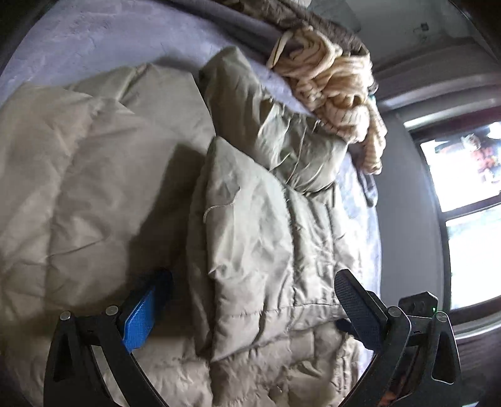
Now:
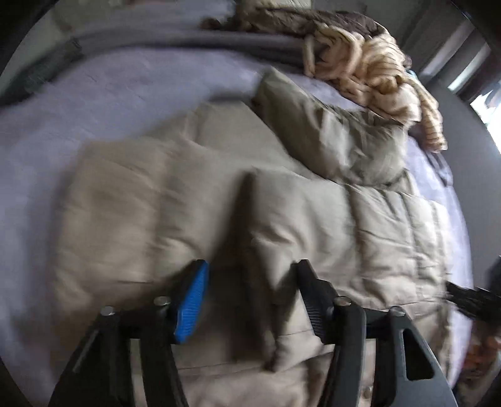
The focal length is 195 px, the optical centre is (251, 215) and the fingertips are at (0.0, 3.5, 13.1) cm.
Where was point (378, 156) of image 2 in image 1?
[311, 164]
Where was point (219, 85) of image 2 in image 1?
[175, 50]
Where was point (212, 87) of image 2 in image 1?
[168, 49]
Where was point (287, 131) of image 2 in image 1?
[224, 115]
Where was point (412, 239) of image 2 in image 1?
[331, 247]
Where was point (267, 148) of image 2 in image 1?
[199, 128]
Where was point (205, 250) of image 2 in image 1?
[116, 234]
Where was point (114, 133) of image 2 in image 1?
[51, 77]
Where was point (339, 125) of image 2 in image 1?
[281, 123]
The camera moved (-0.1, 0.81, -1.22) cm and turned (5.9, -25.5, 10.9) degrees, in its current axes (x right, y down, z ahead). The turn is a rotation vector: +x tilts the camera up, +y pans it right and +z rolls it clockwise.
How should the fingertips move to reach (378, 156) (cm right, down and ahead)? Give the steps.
Match in image 1: (311, 164)
Lens distortion: too large to triangulate
Depth by eye ~ 19.4 cm
Right of the camera ~ 15.6 cm
Down from the camera ~ -7.2 cm
From the fingertips = (right, down, depth) - fingertips = (15.6, -7.2, 19.4) - (0.0, 3.5, 13.1) = (15.6, -10.7, 6.3) cm
Is that point where the fingertips would close? no
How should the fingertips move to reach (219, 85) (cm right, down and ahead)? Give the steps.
Match in image 1: (175, 50)
Lens distortion: too large to triangulate
Depth by eye ~ 23.7 cm
Right of the camera ~ -4.6 cm
Down from the camera ~ -18.9 cm
From the fingertips = (right, down, depth) - fingertips = (-4.6, -18.9, 23.7) - (0.0, 3.5, 13.1) = (-4.6, -22.4, 10.6) cm
Is that point where the fingertips would close? no
